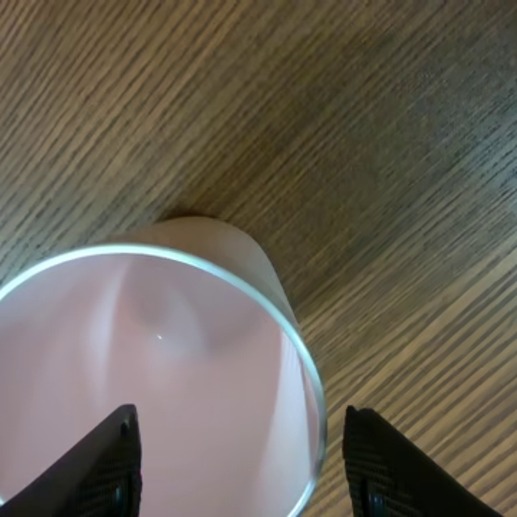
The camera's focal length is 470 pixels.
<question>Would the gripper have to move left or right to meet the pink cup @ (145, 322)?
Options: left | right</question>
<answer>left</answer>
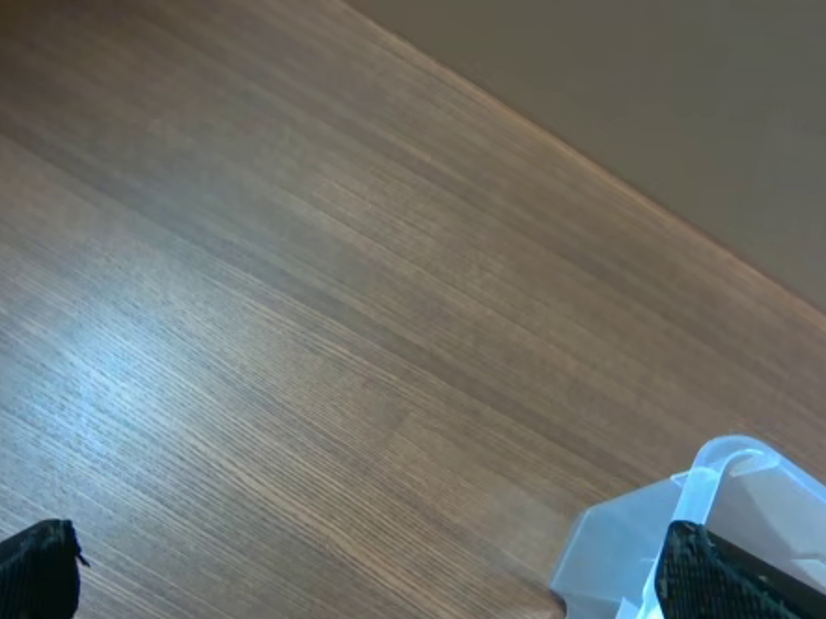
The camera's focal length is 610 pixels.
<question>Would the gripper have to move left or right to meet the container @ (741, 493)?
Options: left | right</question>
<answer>right</answer>
